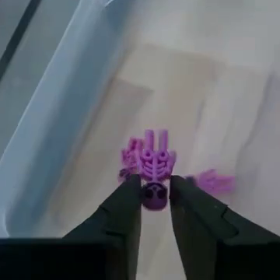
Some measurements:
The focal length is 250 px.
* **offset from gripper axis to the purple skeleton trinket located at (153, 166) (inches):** left 0.1; up 0.3
